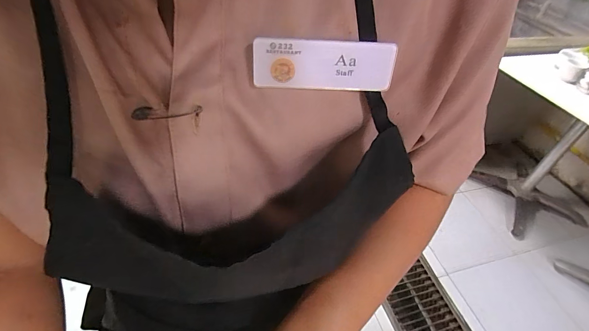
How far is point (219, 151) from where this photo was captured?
0.582 ft

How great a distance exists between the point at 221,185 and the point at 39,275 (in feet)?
0.653

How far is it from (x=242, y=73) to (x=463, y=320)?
1.523 m

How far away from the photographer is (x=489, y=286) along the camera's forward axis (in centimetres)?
145.5

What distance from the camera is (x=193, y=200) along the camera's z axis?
0.179m

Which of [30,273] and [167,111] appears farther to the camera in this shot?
[30,273]

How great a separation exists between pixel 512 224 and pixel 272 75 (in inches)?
78.16

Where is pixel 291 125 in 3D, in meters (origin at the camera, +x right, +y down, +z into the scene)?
(-0.002, -0.023, 0.179)

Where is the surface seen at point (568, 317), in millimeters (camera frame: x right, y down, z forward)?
(1206, 669, 1369)

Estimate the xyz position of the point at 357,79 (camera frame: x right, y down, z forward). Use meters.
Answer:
(0.035, -0.048, 0.171)

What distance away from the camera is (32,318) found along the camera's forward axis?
0.781 ft

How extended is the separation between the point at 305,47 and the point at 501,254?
6.053 ft

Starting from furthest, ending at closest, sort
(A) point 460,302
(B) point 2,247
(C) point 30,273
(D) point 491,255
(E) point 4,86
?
(D) point 491,255 → (A) point 460,302 → (C) point 30,273 → (B) point 2,247 → (E) point 4,86

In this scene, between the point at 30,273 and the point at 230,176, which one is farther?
the point at 30,273

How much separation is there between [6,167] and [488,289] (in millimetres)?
1743

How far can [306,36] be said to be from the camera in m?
0.164

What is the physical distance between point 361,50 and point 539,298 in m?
1.807

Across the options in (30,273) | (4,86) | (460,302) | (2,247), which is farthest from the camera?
(460,302)

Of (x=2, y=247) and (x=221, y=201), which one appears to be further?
(x=2, y=247)

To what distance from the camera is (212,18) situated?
0.165 meters

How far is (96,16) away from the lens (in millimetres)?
152

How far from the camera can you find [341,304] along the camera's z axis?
0.245 meters

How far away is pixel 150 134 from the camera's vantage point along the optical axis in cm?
17.2
